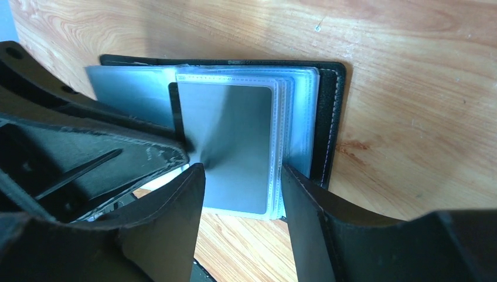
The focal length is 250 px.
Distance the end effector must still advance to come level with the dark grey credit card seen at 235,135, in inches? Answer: around 0.3 inches
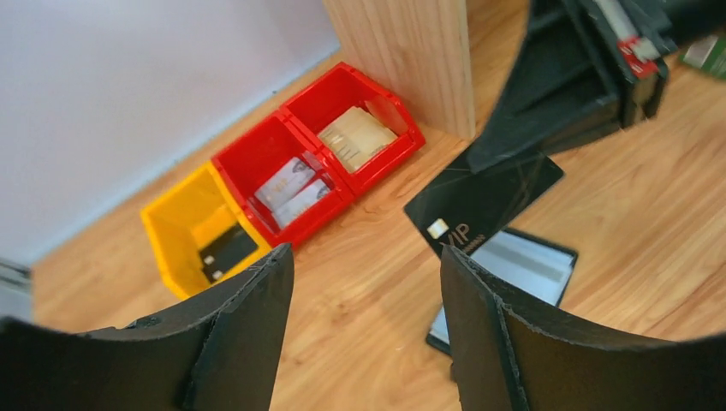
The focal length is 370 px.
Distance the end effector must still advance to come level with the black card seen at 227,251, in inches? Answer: around 7.9 inches
